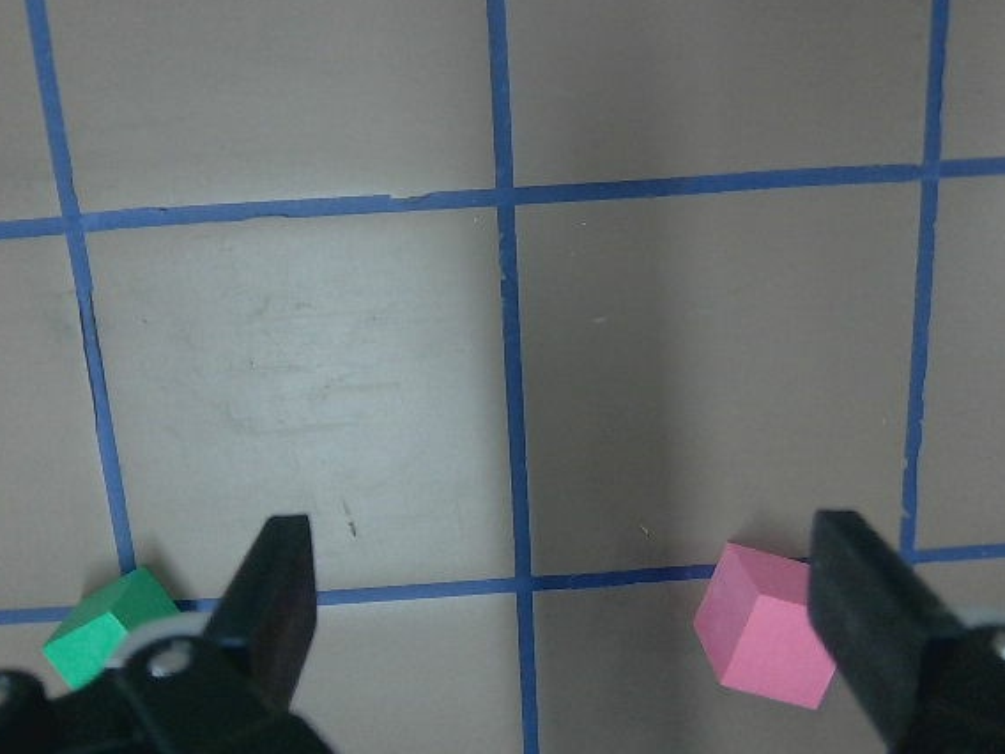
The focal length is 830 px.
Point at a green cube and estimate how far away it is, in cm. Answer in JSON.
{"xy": [130, 602], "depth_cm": 47.6}
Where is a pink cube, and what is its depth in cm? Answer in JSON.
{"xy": [763, 648], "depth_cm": 46.0}
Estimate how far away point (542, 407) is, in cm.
48.8
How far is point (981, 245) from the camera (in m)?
0.474
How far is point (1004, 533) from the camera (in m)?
0.515
